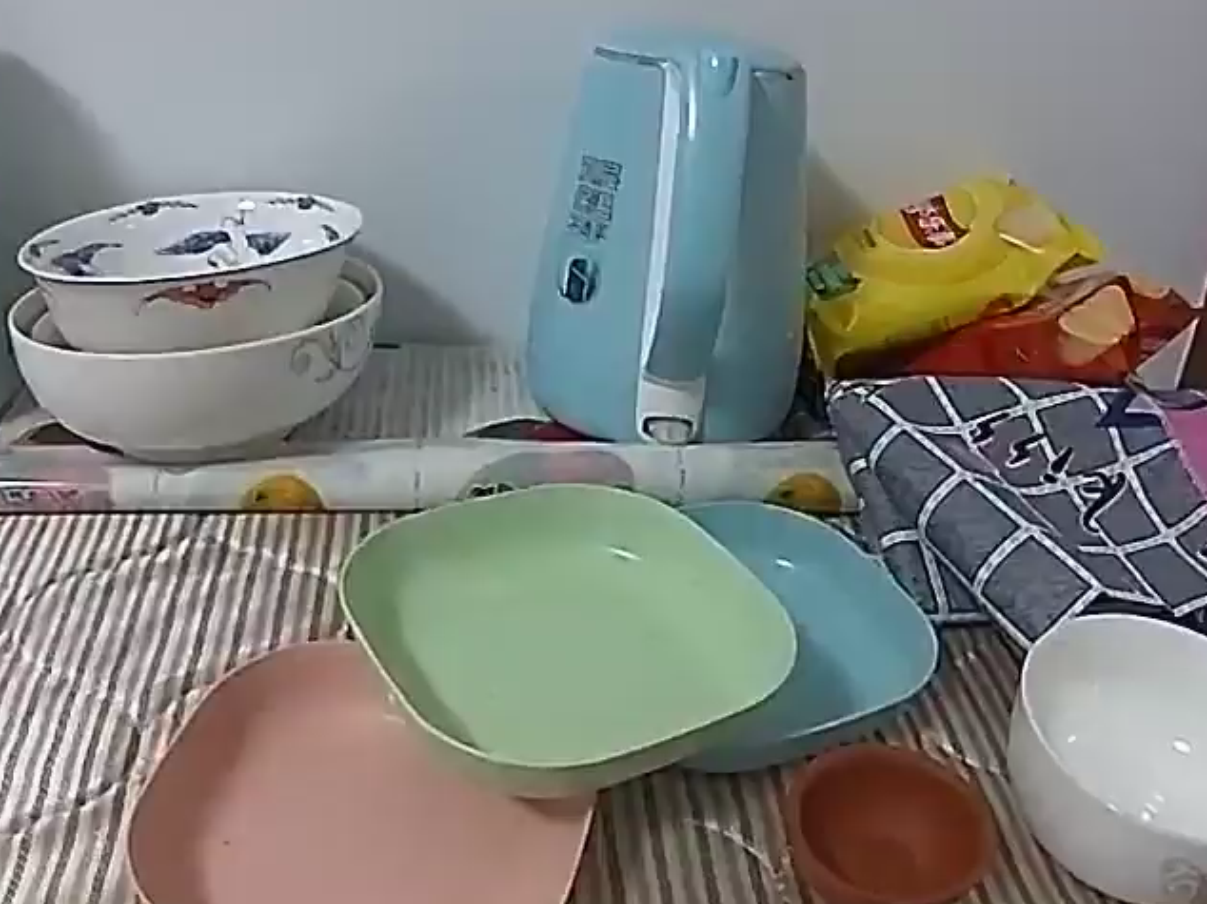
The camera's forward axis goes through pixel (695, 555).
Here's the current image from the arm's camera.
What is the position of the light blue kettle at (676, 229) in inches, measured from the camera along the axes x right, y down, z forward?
(-0.1, -6.2, 18.8)
